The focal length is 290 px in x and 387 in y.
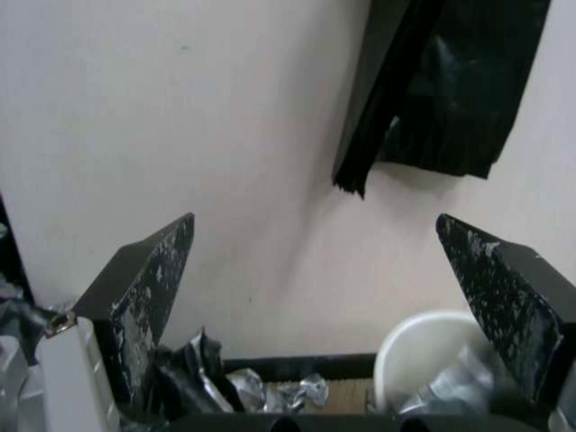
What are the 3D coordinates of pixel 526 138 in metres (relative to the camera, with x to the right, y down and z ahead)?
(0.397, -0.099, 0.489)

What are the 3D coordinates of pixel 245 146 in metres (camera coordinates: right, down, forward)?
(-0.066, -0.080, 0.444)

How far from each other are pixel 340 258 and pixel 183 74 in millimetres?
344

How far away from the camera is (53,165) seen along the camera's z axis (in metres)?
0.42

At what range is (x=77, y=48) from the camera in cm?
37.2

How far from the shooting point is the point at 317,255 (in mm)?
533

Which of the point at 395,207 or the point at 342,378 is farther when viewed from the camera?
the point at 342,378

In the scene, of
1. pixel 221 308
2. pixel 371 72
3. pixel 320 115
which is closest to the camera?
pixel 371 72

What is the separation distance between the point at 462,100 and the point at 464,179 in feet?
0.47

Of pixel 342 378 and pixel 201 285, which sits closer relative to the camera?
pixel 201 285

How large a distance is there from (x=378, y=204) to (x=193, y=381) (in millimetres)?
368

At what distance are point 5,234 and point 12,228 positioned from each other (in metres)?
0.01

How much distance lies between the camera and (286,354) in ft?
2.03

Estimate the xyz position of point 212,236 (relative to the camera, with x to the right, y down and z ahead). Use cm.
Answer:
(-13.1, 2.5, 49.6)

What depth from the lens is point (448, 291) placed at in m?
0.60

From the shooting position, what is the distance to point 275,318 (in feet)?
1.90

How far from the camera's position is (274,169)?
18.20 inches

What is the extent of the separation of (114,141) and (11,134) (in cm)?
13.4

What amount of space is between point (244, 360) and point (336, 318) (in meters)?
0.20

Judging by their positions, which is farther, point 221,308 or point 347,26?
point 221,308

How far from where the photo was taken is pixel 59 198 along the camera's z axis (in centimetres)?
44.1

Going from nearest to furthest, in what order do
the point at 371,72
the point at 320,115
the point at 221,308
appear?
the point at 371,72, the point at 320,115, the point at 221,308

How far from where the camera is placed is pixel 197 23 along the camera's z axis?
37.6 centimetres
